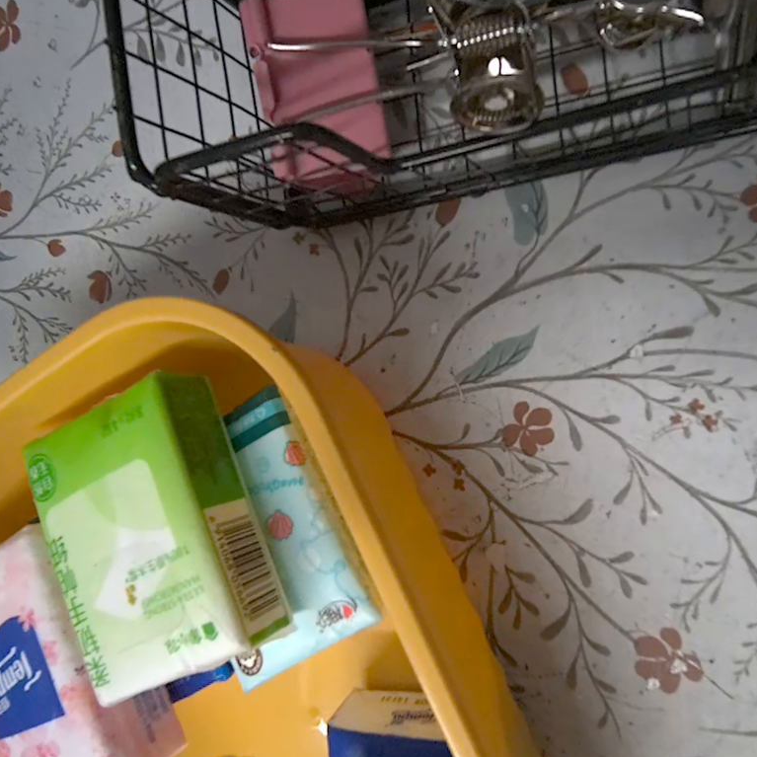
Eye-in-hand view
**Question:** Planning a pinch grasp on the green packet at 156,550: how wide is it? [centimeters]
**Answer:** 6 centimeters

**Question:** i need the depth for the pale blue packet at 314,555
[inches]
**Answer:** 8 inches

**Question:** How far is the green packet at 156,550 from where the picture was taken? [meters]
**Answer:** 0.18 meters

